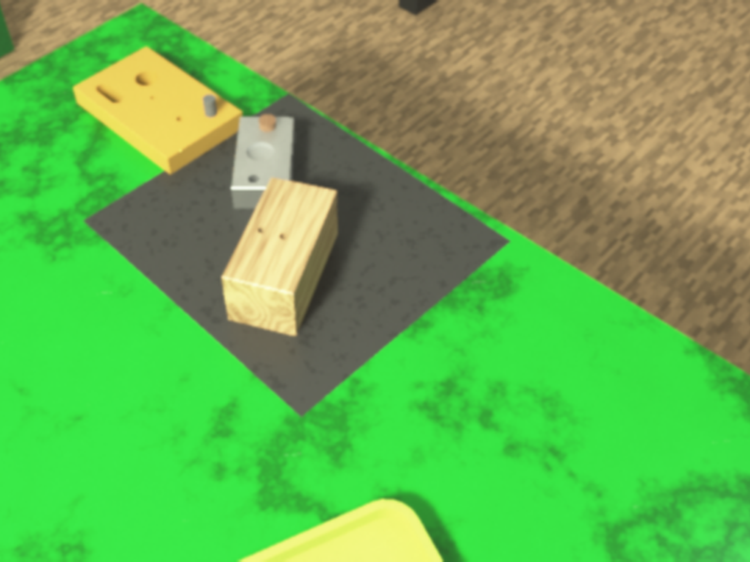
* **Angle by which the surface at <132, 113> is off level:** 0 degrees
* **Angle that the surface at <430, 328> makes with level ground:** 0 degrees
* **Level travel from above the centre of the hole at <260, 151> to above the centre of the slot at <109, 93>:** 20 centimetres
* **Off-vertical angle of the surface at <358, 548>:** 90 degrees
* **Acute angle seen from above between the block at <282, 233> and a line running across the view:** 75 degrees
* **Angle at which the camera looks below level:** 51 degrees
